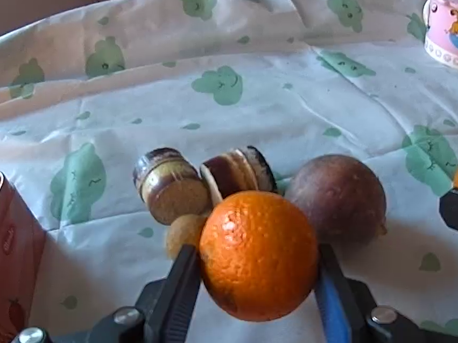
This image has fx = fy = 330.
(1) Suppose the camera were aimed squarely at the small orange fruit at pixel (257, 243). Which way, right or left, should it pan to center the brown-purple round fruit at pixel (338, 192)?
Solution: right
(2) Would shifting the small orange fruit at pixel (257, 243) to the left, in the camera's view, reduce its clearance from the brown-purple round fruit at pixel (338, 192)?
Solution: no
